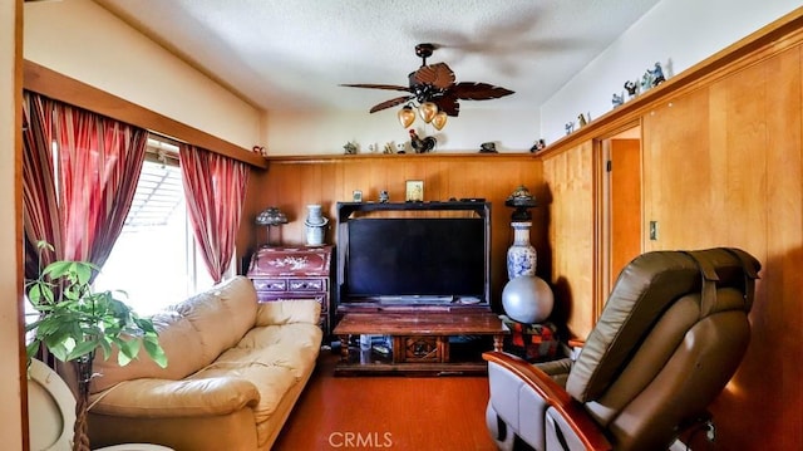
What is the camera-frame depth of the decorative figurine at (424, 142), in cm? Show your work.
Opposite edges: (410, 140), (437, 140)
Physical size parallel to the image plane ≈ 29.8 cm
Size in the image = 437 − 410 = 27 px
Focal length ≈ 340 px
Distance from the camera = focal length × physical size / size in the image = 340 × 29.8 / 27 = 375.3 cm
